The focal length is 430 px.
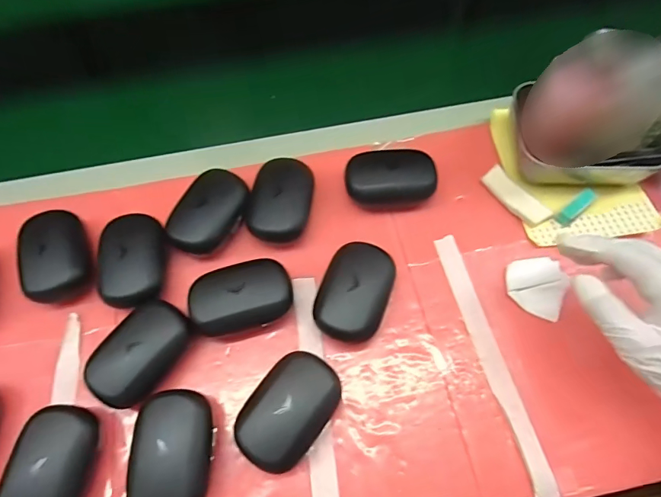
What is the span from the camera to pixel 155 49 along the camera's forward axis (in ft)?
4.50

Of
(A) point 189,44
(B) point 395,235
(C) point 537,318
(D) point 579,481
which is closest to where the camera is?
(D) point 579,481

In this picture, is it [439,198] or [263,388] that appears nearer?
[263,388]

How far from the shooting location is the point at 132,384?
330mm

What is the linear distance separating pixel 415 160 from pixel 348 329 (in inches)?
6.83

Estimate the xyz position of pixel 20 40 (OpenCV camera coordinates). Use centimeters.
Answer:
(-78.8, -52.7, 109.2)

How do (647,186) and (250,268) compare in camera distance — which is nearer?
(250,268)

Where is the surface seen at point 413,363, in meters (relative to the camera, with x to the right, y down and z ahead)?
(0.069, 0.096, 0.357)

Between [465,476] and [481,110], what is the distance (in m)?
0.36

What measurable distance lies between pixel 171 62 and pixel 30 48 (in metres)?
0.41

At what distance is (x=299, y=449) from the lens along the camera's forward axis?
0.31 m

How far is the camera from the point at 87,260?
39.0cm

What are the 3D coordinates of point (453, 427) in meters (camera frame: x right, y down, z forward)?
(0.096, 0.139, 0.336)

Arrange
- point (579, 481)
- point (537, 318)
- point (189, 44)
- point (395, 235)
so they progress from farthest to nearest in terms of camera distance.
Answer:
1. point (189, 44)
2. point (395, 235)
3. point (537, 318)
4. point (579, 481)

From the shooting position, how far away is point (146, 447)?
0.999ft

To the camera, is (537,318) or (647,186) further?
(647,186)

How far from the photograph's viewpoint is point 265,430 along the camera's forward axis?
1.008ft

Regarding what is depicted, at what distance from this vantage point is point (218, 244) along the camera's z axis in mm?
393

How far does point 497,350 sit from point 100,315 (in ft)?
1.15

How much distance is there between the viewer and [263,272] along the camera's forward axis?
361 millimetres

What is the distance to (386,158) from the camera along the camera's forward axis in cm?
40.6

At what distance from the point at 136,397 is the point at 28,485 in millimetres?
83

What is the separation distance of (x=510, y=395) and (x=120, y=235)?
35.4cm
